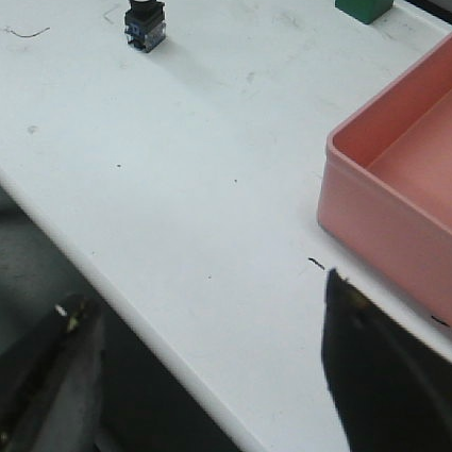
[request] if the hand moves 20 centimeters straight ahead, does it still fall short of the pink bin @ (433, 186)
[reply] Yes
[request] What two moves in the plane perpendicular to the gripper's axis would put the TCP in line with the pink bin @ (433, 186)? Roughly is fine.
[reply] It's 8 inches right and 4 inches down.
